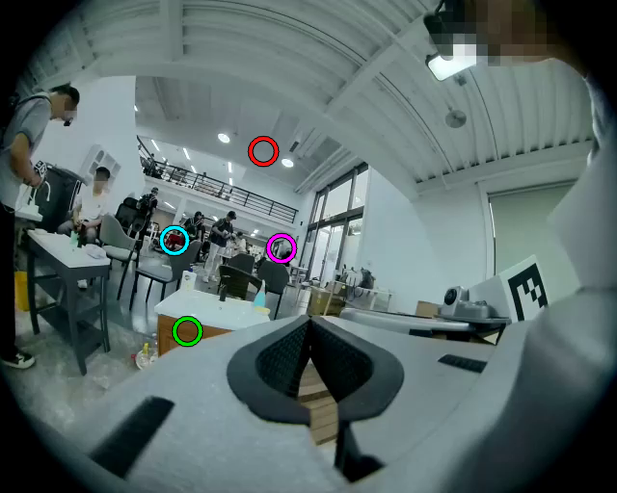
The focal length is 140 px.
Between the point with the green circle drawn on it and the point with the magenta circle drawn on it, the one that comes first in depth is the point with the green circle drawn on it.
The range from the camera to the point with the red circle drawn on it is 5.7 metres.
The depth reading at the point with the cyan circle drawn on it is 3.7 metres.
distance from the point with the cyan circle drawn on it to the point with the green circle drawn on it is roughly 4.8 metres
